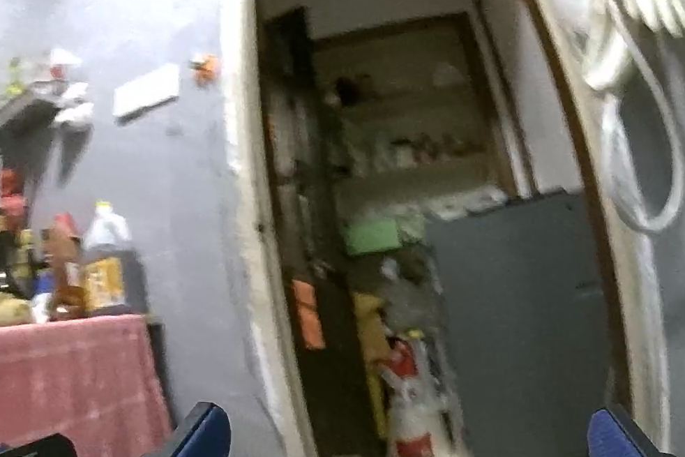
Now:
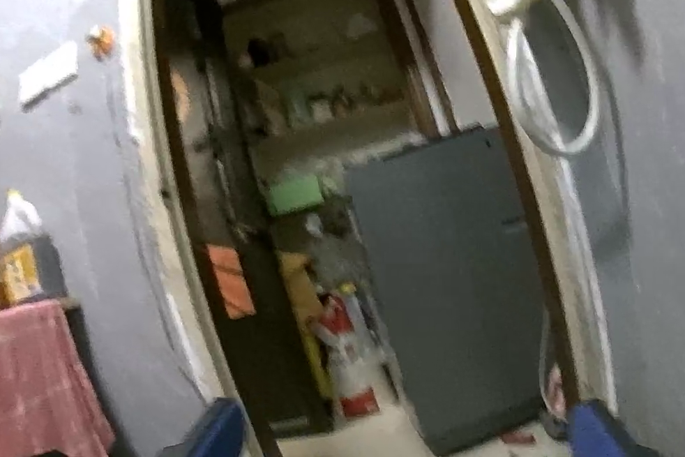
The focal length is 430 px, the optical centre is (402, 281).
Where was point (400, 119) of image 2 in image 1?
[481, 173]
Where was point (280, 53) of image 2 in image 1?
[366, 94]
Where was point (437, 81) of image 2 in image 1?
[519, 139]
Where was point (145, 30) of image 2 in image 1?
[248, 63]
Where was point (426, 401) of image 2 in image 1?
[485, 452]
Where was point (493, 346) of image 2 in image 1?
[556, 406]
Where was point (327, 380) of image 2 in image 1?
[386, 422]
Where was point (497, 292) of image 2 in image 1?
[565, 354]
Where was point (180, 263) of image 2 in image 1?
[269, 296]
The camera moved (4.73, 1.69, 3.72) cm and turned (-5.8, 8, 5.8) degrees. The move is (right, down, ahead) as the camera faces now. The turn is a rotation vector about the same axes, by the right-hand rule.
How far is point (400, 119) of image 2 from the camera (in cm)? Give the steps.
Match in image 1: (481, 173)
Lens distortion: too large to triangulate
Depth by eye ≈ 195.5 cm
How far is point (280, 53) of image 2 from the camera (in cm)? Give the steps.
Match in image 1: (366, 94)
Lens distortion: too large to triangulate
Depth by eye ≈ 186.7 cm
